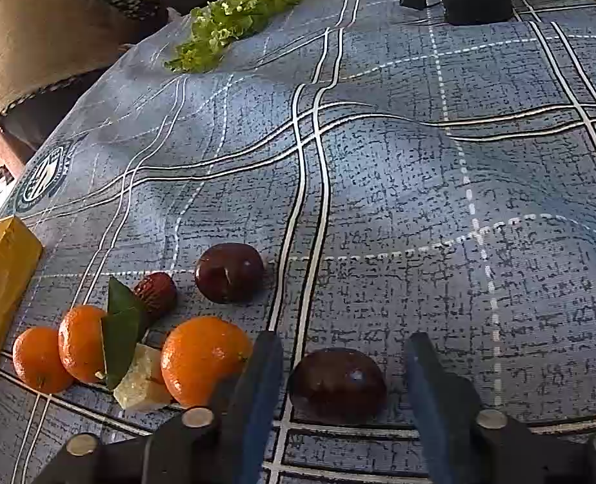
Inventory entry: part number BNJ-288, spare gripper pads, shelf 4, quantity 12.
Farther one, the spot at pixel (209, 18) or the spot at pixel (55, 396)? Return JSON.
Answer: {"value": "spot at pixel (209, 18)"}
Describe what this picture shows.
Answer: Small orange fruits, shiny dark plum-like fruits, a green leaf and a few other small items lie on patterned cloth, with a gripper's two dark fingers at the bottom of the view.
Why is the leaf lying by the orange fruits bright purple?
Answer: The leaf by the orange fruits is green, not purple.
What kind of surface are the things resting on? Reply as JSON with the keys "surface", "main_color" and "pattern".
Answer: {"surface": "fabric", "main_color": "blue", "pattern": "pale and dark crossing lines"}
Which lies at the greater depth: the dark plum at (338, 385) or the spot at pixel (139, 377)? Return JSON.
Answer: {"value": "spot at pixel (139, 377)"}
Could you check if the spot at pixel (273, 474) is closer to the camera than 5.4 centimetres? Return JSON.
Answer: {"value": false}
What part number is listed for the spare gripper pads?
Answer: BNJ-288
